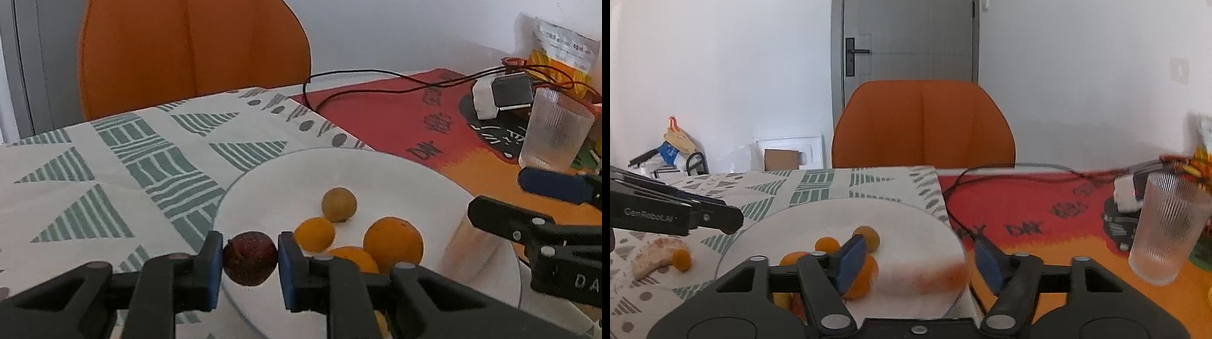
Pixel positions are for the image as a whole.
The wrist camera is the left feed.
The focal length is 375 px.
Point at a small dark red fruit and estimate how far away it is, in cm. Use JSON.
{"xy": [250, 257], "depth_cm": 12.7}
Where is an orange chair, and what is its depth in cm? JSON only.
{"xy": [190, 37], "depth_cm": 71.1}
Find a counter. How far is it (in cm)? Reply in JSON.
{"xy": [54, 197], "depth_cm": 28.1}
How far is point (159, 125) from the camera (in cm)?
40.5
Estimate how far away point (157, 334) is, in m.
0.06
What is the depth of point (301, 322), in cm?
18.4
